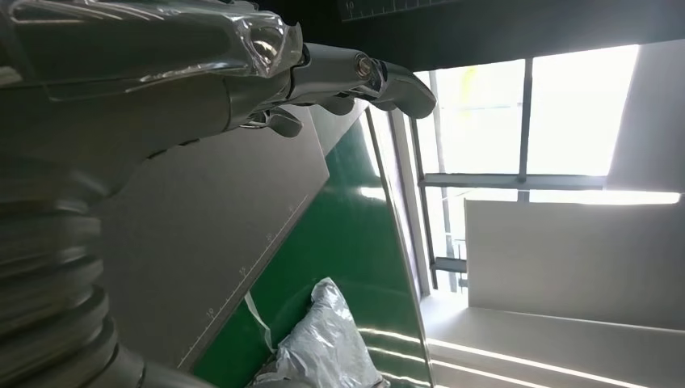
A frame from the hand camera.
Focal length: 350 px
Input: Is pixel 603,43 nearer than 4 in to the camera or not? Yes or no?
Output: No
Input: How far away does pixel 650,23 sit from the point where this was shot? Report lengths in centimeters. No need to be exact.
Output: Estimated at 23 cm.
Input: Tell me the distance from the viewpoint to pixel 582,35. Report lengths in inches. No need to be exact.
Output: Around 10 in.
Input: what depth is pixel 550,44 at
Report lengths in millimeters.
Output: Somewhere near 255 mm.
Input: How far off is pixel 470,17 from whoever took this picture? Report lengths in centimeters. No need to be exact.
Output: The camera is 26 cm from pixel 470,17.
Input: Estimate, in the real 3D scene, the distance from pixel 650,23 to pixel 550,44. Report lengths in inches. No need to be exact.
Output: Looks like 2 in.
